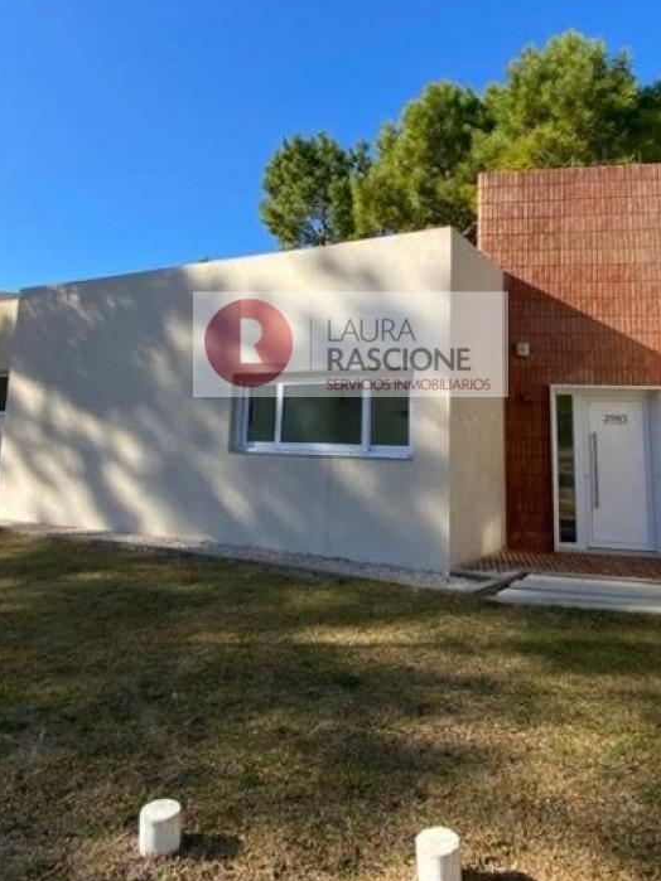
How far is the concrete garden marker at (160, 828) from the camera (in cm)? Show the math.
Opposite edges: (160, 798), (160, 858)
Physical size across the view: about 24.5 cm
Apparent size = 858 - 798 = 60 px
Focal length: about 660 px
Distance = focal length * physical size / apparent size = 660 * 24.5 / 60 = 269.5 cm
